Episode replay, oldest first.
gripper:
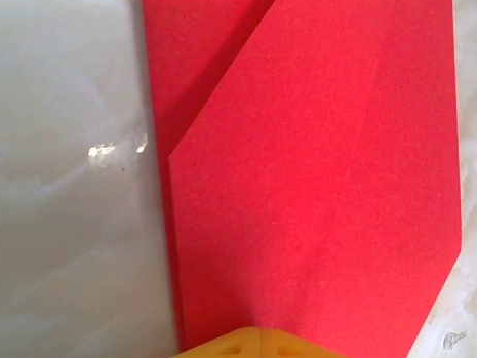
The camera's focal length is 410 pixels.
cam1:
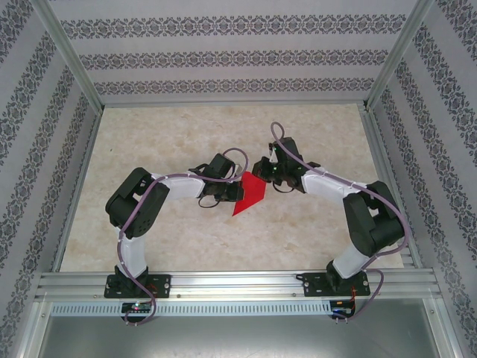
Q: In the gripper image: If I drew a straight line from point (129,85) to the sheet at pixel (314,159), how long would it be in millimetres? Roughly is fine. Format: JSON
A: {"estimate_mm": 45}
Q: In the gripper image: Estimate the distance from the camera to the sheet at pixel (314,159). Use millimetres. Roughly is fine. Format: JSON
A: {"estimate_mm": 96}
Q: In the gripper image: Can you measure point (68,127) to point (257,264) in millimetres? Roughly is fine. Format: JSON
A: {"estimate_mm": 47}
